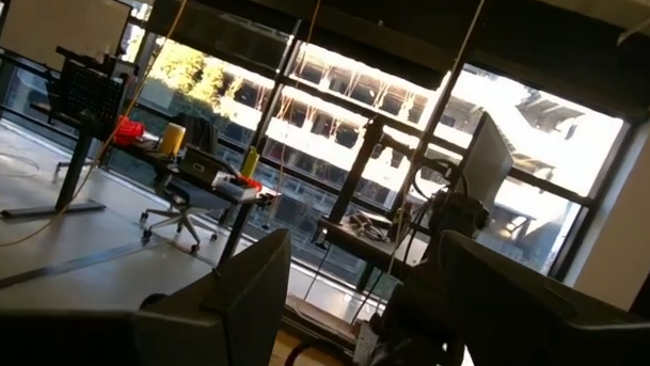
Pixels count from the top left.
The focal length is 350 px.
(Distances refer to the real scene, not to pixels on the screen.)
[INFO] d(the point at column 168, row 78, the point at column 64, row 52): 1.71 meters
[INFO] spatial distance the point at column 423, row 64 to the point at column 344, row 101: 0.84 meters
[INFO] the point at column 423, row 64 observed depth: 3.28 meters
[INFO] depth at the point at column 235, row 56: 3.67 meters
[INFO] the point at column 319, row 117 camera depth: 3.56 meters
